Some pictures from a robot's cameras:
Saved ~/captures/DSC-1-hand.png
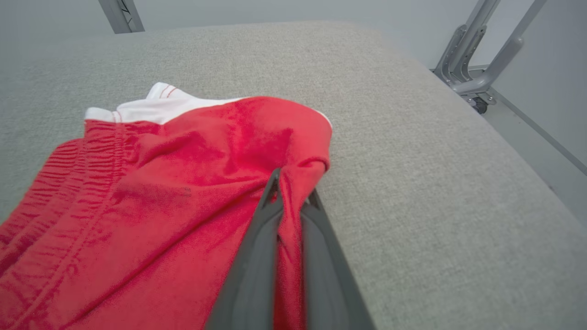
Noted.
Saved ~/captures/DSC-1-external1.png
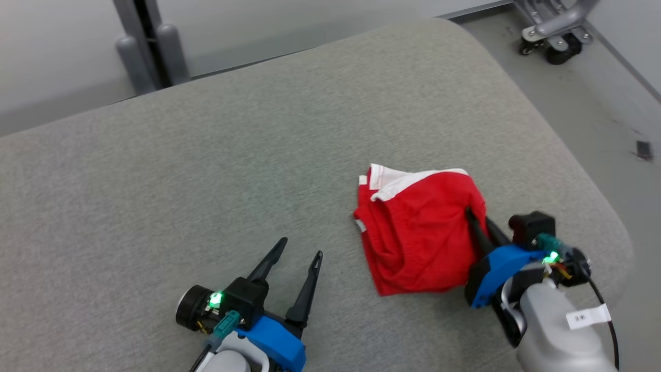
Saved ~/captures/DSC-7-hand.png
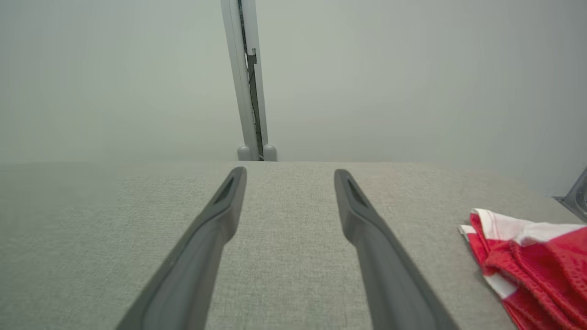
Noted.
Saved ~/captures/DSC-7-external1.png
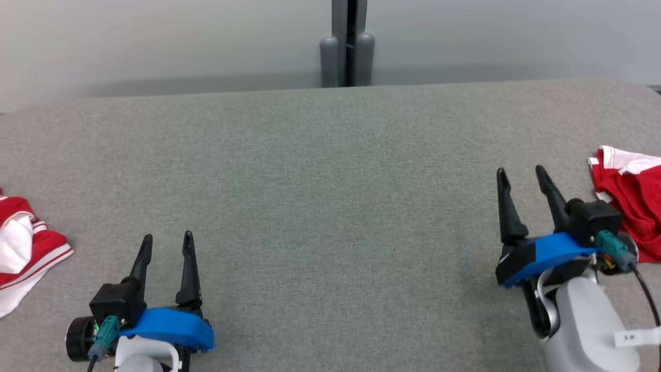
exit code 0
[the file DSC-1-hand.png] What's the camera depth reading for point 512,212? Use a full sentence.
Along the camera's viewing axis, point 512,212 is 0.148 m out.
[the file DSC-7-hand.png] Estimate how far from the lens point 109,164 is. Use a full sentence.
Seen from the camera, point 109,164 lies at a depth of 0.386 m.
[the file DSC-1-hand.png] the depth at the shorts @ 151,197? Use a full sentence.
The camera depth at the shorts @ 151,197 is 0.120 m.
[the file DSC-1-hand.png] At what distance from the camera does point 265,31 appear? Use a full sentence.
Relative to the camera, point 265,31 sits at a depth of 0.296 m.
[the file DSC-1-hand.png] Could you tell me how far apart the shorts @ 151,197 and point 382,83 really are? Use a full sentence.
distance from the shorts @ 151,197 to point 382,83 is roughly 0.226 m
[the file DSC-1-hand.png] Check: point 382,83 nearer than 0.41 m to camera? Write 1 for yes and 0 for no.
1
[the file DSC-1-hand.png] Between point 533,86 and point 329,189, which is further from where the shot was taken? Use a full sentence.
Measured from the camera, the farther of point 329,189 and point 533,86 is point 533,86.
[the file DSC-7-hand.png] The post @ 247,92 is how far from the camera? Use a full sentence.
Relative to the camera, the post @ 247,92 sits at a depth of 0.587 m.
